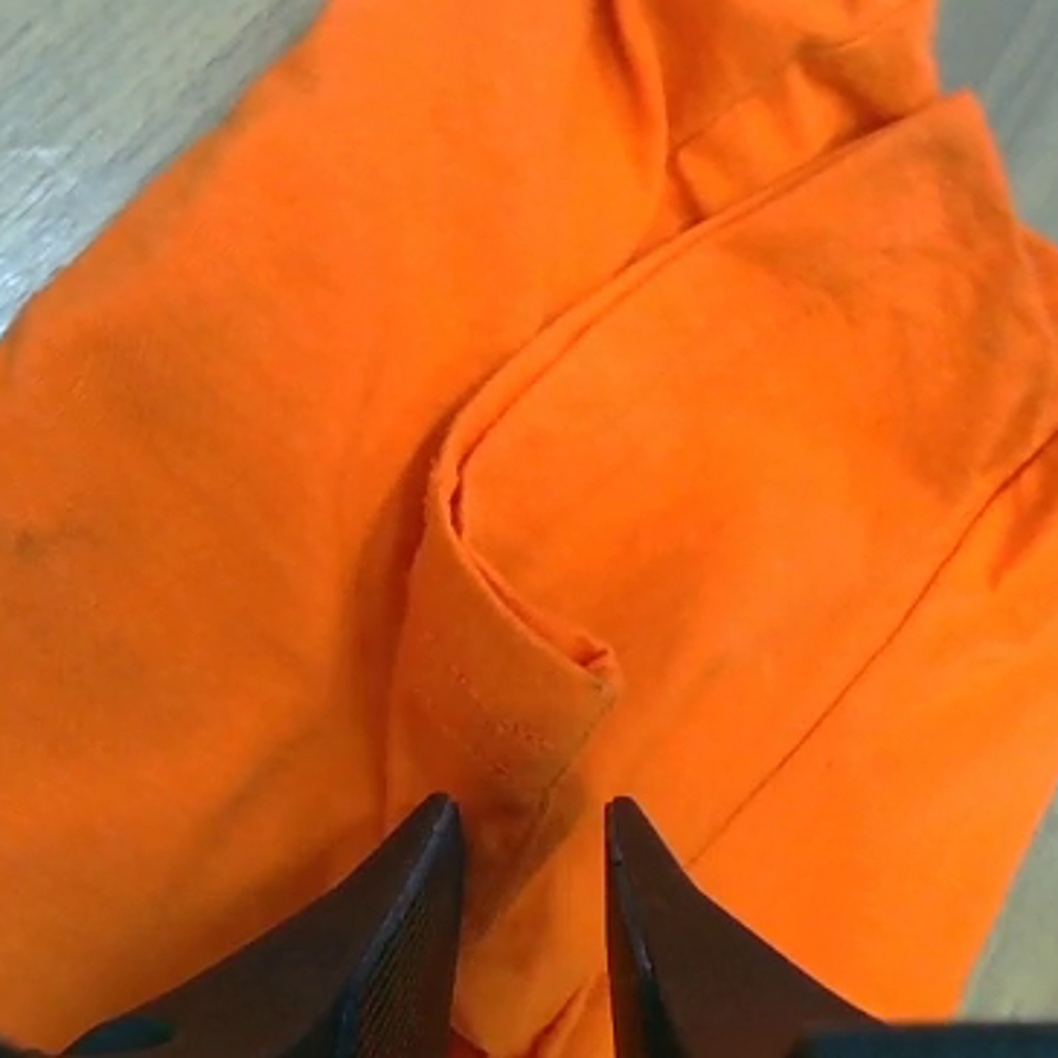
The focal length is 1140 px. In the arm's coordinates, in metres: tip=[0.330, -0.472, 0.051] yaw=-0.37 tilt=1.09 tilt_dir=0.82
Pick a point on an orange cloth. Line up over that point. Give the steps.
Orange cloth: pixel (588, 408)
Spot straight below the gripper: (514, 819)
Error right in the image: about 0.016 m
Error up in the image: about 0.061 m
Image right, in the arm's axes = (cos(yaw), sin(yaw)) = (cos(-0.37), sin(-0.37)) = (0.932, -0.362)
Image up, in the arm's axes = (-sin(yaw), cos(yaw)) = (0.362, 0.932)
Move = error right * image right + error up * image up = 0.016 * (0.932, -0.362) + 0.061 * (0.362, 0.932) = (0.037, 0.051) m
New position = tip + move = (0.330, -0.472) + (0.037, 0.051) = (0.367, -0.421) m
Length of the move = sqrt(0.037^2 + 0.051^2) = 0.063 m
Lined up to begin with (within 0.02 m)? 0.063 >= 0.02, so no
